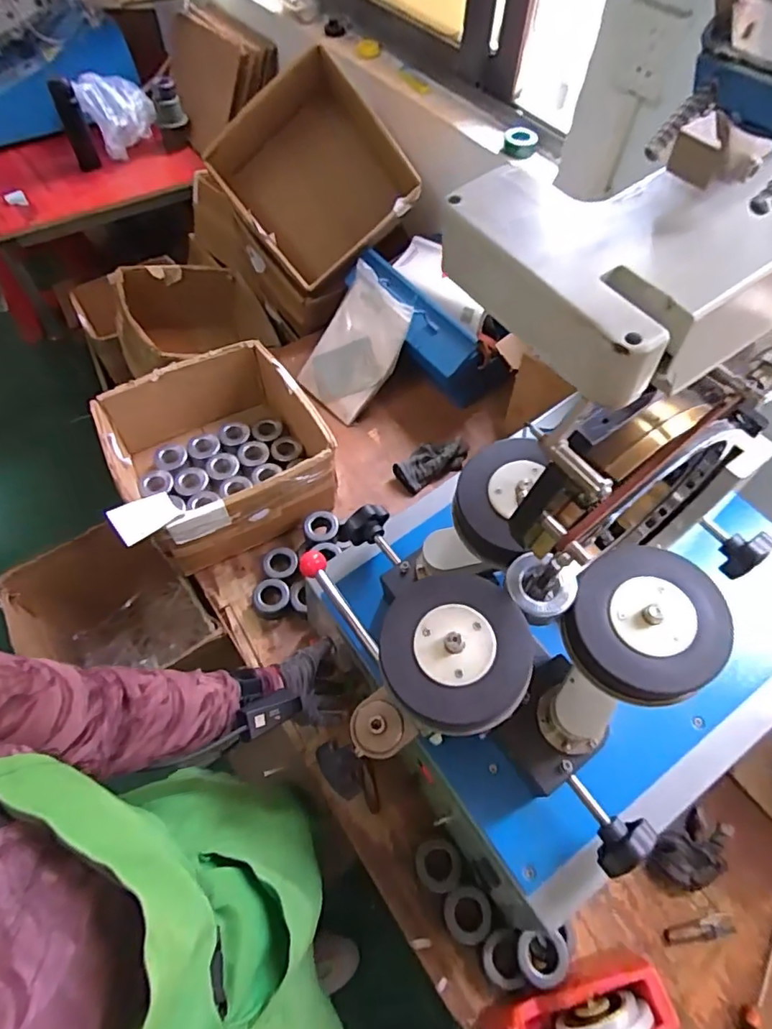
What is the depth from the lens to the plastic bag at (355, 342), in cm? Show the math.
Edges: (388, 290), (326, 408)
Real size across the line of sight ≈ 27.7 cm
Apparent size = sqrt((388 - 326)^2 + (408 - 290)^2) = 133 px
Focal length ≈ 550 px
Depth = focal length * real size / apparent size = 550 * 27.7 / 133 = 114.5 cm
